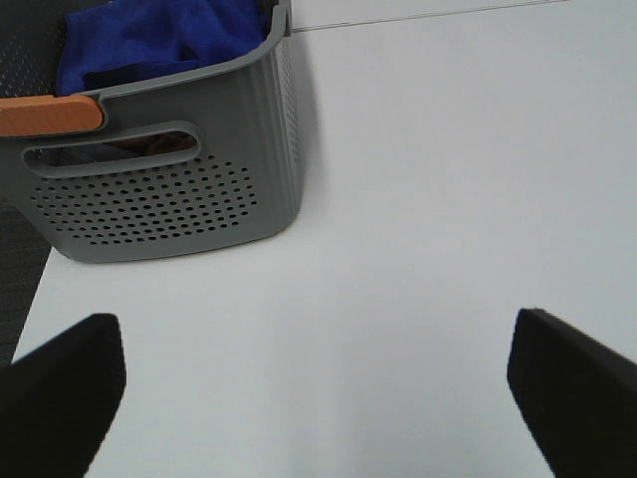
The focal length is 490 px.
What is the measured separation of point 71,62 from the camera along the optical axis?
51.5 cm

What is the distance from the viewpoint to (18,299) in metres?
1.197

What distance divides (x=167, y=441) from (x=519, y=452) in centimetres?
23.9

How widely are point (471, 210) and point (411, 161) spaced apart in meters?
0.083

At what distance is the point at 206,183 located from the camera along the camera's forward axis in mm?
376

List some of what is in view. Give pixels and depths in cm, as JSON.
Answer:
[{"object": "orange grip", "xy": [50, 115], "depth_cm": 30.0}, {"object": "basket", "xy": [170, 199], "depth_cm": 38.3}, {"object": "towel", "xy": [149, 40], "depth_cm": 52.9}]

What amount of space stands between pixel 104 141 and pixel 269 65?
0.118 meters

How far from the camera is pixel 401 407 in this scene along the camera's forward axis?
1.143ft

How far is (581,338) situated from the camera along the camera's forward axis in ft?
0.334

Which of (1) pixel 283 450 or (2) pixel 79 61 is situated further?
(2) pixel 79 61

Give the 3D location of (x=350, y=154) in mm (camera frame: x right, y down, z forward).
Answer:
(36, -66, 516)

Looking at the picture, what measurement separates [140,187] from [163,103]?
0.084m

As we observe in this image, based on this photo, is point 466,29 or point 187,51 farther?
point 466,29

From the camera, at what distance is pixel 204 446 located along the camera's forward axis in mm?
344

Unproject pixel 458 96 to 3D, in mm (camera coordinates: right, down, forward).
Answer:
(161, -137, 559)

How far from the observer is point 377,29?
662 millimetres

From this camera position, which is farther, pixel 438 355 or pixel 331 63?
pixel 331 63

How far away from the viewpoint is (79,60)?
517 mm
